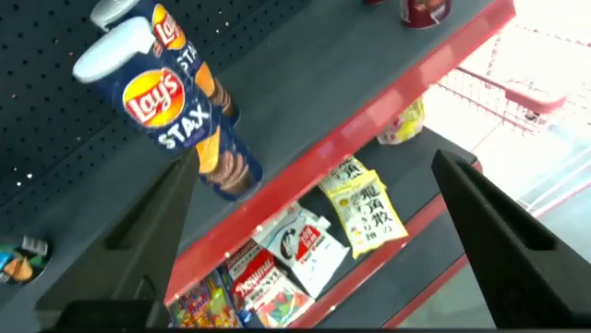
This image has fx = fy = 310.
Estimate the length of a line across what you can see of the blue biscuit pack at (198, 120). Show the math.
Actual size ≈ 20.2 cm
Edge pixels: (100, 39), (262, 173)
Size in pixels = √((262 - 100)² + (173 - 39)²) = 210 px
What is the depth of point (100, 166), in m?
0.56
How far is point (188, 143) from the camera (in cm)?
28.1
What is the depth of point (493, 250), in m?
0.09
